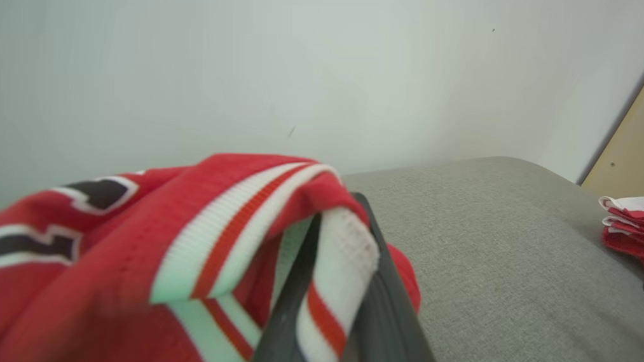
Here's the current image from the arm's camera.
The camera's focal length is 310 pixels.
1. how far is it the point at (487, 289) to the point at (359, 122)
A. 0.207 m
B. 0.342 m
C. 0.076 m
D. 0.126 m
B
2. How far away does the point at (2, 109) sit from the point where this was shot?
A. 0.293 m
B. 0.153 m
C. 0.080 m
A
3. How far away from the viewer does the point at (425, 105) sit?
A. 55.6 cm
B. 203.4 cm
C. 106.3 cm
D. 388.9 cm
A
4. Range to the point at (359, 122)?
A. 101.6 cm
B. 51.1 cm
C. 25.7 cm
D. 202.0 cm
B
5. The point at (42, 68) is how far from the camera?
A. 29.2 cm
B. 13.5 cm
A
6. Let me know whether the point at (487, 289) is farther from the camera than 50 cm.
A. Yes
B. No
B
